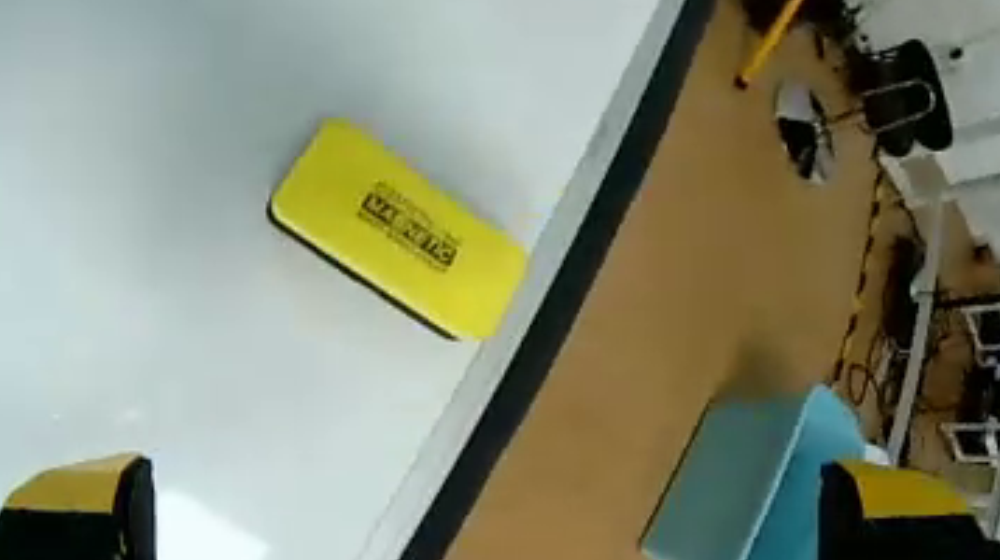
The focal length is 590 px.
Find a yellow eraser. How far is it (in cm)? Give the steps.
Pixel: (399, 233)
Edge pixels: (295, 161), (509, 305)
Size in pixels = √((509 - 295)² + (305 - 161)²) = 258 px
Real size ≈ 11.0 cm
Depth = focal length × real size / size in pixels = 590 × 11.0 / 258 = 25.2 cm
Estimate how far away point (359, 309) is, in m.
0.253
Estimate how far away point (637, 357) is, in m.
1.305
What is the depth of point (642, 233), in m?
1.378
